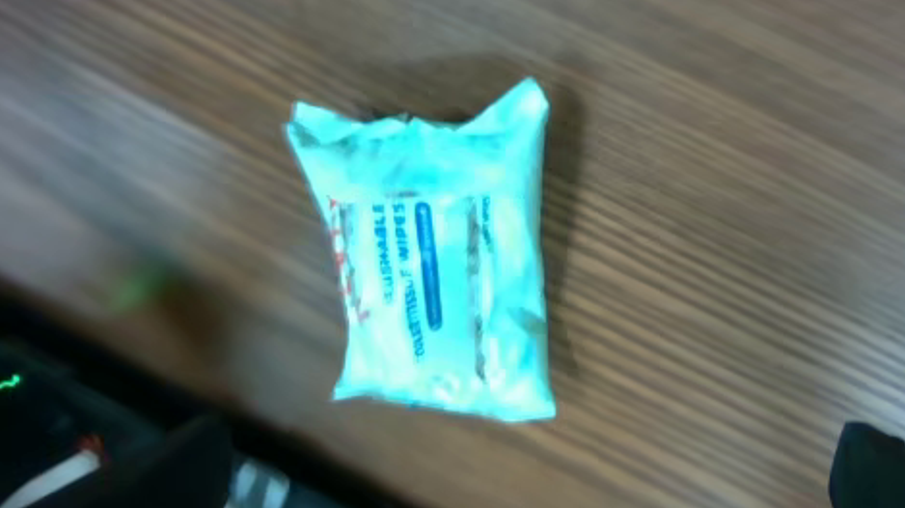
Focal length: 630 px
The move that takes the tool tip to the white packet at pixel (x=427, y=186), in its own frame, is 30 millimeters to the left, 5 millimeters up and 97 millimeters forward.
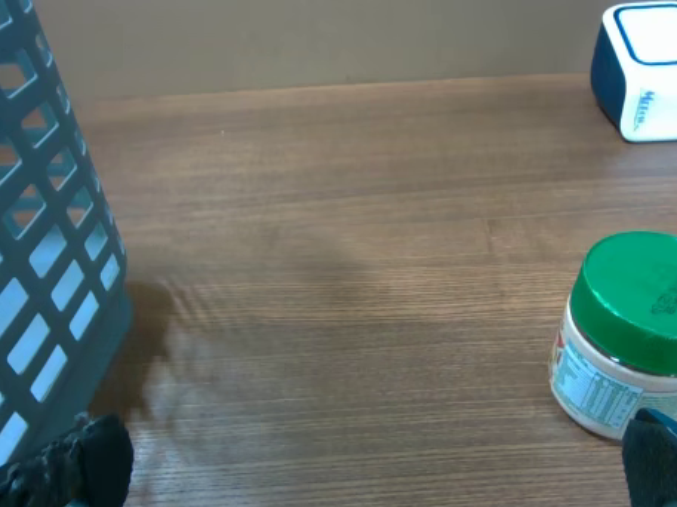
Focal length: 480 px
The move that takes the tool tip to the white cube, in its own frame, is 243 millimeters to the right, 43 millimeters up and 375 millimeters forward.
